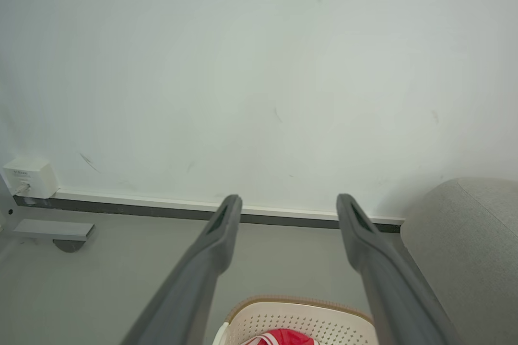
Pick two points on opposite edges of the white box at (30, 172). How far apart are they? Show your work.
Actual span ≈ 10.4 cm
Edges: (29, 197), (31, 157)
Apparent span = √((31 − 29)² + (197 − 157)²) = 40 px
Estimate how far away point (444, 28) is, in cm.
50.0
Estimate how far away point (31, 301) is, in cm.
46.3
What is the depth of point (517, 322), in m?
0.371
